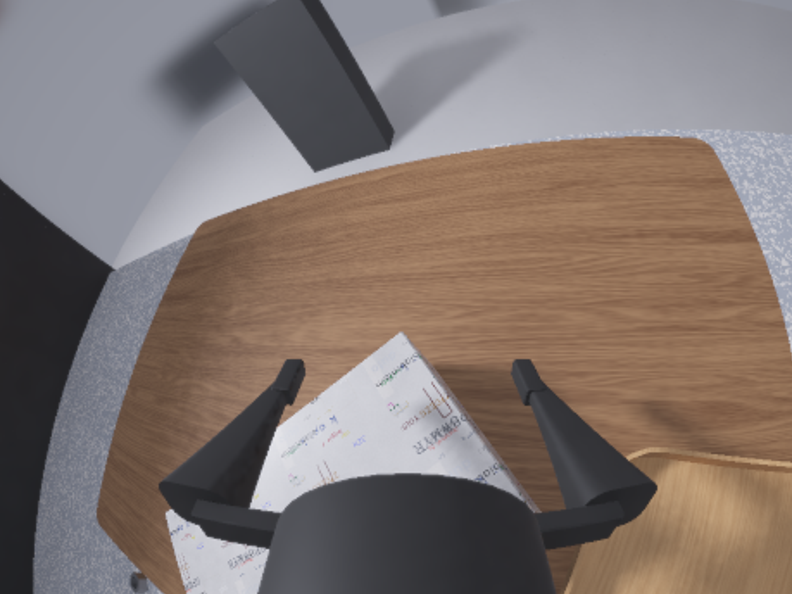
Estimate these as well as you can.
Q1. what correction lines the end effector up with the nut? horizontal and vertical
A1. 241 millimetres to the left, then 223 millimetres down

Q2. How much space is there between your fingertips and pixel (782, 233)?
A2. Approximately 276 millimetres

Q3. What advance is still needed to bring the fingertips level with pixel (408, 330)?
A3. Approximately 84 millimetres

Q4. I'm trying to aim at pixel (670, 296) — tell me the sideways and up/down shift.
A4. 155 millimetres to the right, then 20 millimetres up

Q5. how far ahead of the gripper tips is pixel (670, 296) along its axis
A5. Approximately 40 millimetres

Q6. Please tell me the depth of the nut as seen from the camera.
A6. Approximately 210 millimetres

